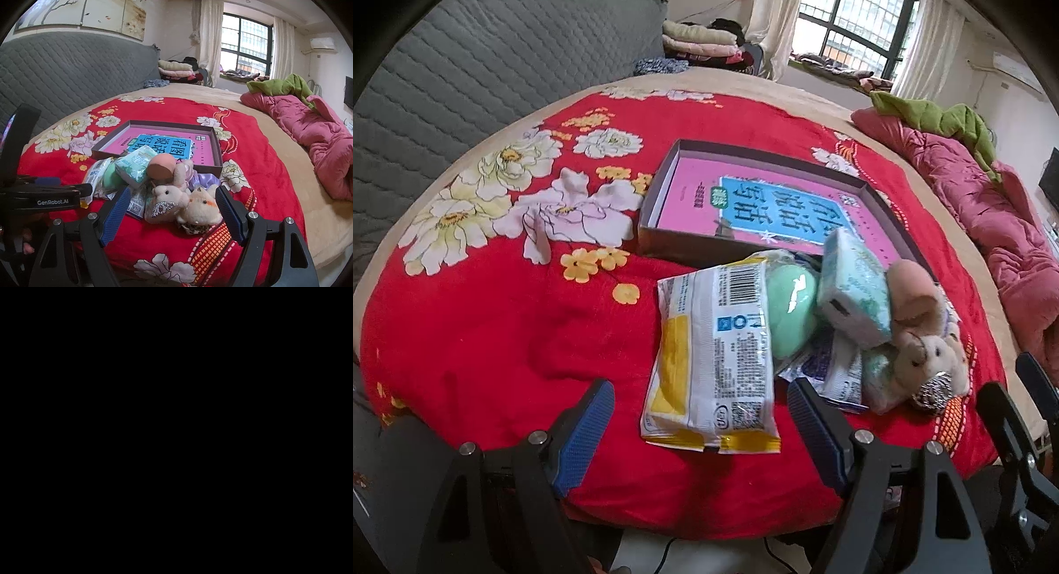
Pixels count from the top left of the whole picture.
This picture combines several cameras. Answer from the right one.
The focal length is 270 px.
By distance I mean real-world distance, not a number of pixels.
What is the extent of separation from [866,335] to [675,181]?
0.255 m

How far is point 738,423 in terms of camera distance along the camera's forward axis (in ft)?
0.400

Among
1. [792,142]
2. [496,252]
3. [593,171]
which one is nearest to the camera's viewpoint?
[496,252]

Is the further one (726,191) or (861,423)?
(726,191)

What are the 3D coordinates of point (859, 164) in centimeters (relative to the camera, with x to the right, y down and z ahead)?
(33.7, -31.0, 45.1)

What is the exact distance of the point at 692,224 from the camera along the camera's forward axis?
9.49 inches

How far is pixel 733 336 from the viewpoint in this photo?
0.140m

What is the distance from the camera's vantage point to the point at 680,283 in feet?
0.560

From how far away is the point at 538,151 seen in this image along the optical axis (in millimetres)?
279

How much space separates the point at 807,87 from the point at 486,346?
307.1 cm

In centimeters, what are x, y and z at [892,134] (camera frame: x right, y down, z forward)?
(73.7, -68.0, 69.0)

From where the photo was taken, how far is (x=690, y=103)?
48.0 centimetres

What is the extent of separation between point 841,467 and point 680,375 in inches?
3.82

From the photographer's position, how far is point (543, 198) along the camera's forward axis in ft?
0.809

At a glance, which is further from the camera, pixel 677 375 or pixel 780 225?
pixel 780 225

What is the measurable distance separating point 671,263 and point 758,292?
0.254 feet

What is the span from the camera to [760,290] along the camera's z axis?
0.487 ft
